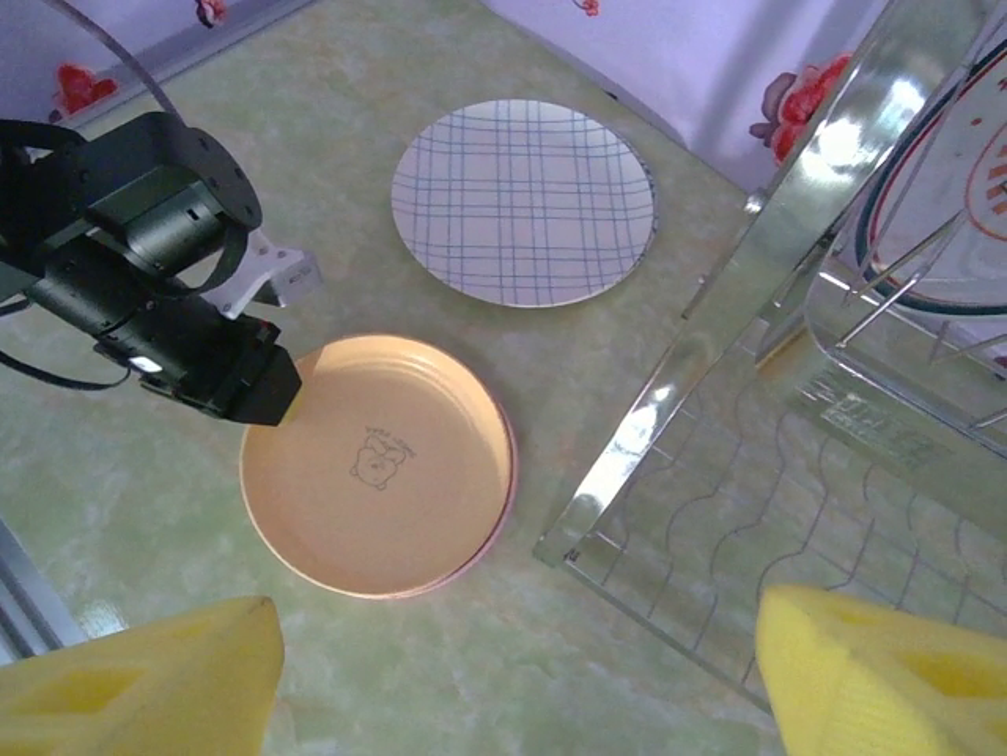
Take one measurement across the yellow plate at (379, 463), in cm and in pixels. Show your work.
Actual size ≈ 19.9 cm
Edge pixels: (299, 573), (461, 364)
Apparent size = √((461 − 299)² + (573 − 364)²) = 264 px
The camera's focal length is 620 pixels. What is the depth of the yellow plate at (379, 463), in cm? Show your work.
Distance = focal length × actual size / apparent size = 620 × 19.9 / 264 = 46.7 cm
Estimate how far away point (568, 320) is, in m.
0.57
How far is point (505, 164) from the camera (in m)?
0.62
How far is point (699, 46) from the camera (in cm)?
57.8
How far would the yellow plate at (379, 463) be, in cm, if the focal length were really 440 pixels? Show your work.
Distance = focal length × actual size / apparent size = 440 × 19.9 / 264 = 33.2 cm
